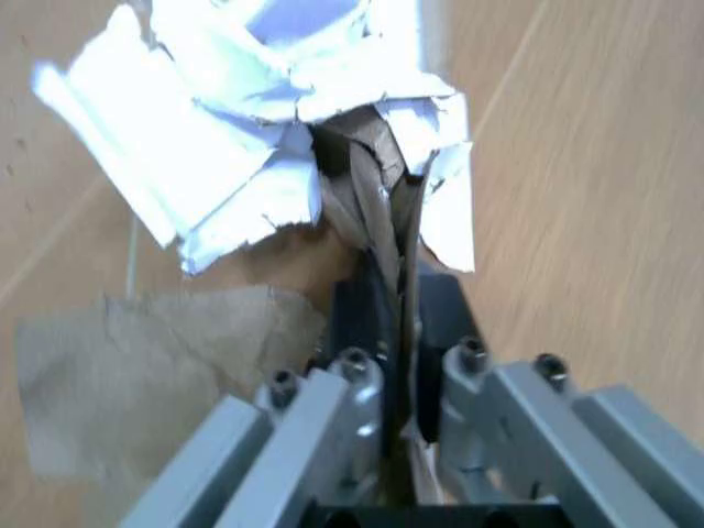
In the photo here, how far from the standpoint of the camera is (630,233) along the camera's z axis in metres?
0.14

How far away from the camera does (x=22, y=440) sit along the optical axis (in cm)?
13.8

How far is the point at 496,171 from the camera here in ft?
0.52

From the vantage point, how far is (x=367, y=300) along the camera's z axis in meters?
0.11

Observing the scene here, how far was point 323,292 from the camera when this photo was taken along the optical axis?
15.3 centimetres

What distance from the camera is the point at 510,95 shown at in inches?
6.71

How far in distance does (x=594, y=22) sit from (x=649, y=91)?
0.130ft

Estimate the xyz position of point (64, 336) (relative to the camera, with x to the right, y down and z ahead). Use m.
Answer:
(-0.123, 0.022, 0.151)

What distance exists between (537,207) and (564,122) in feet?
0.13

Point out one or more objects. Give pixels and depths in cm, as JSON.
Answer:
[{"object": "crumpled paper wad", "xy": [264, 110], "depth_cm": 10.4}]

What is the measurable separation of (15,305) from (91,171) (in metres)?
0.06

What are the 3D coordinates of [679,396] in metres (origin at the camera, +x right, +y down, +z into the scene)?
(0.115, 0.034, 0.122)

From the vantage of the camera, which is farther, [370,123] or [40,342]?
[40,342]

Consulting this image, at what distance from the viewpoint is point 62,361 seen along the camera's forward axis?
0.15 m

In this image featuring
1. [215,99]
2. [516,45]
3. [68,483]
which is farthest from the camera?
[516,45]

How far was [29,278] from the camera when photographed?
16.2 centimetres

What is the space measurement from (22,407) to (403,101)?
6.83 inches
